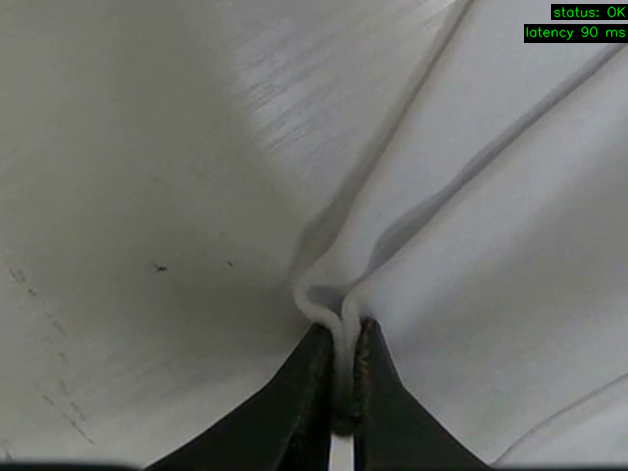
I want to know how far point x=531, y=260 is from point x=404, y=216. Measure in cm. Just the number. 3.5
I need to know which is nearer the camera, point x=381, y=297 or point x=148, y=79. point x=148, y=79
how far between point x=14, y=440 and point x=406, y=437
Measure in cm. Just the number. 8.7
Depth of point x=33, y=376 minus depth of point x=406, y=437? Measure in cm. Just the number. 4.7
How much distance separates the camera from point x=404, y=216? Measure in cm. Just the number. 13.7
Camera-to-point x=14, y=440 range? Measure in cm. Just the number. 13.9
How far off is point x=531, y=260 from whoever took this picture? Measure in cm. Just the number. 15.2
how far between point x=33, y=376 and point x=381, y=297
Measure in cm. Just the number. 6.6
